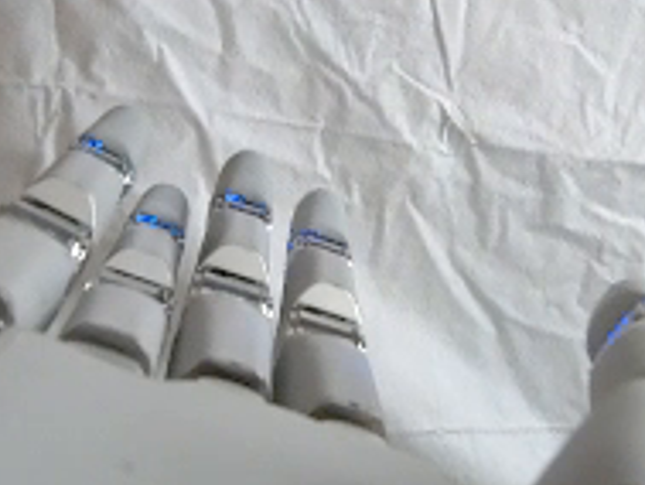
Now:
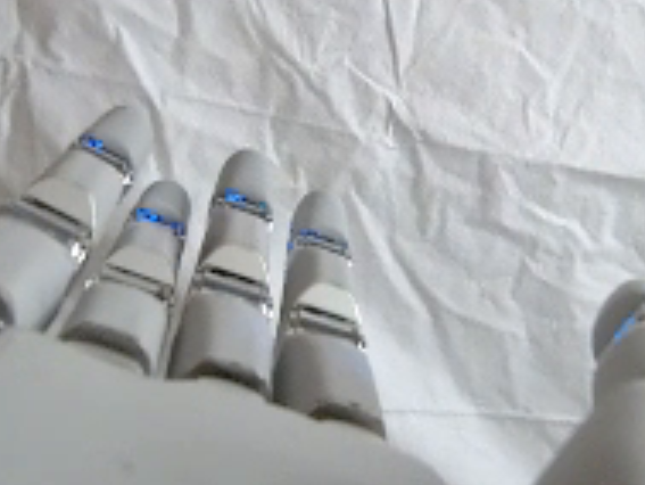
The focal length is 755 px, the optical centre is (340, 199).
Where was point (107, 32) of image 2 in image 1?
[149, 52]
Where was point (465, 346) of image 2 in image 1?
[533, 358]
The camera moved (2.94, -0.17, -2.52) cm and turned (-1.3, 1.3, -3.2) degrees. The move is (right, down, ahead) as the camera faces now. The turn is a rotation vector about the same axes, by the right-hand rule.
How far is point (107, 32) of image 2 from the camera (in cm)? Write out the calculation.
Match in image 1: (149, 52)
Lens distortion: small, but non-square pixels can throw off triangulation
Depth by eye: about 55.1 cm
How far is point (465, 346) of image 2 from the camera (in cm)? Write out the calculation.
Match in image 1: (533, 358)
Lens distortion: small, but non-square pixels can throw off triangulation
Depth by eye: about 64.8 cm
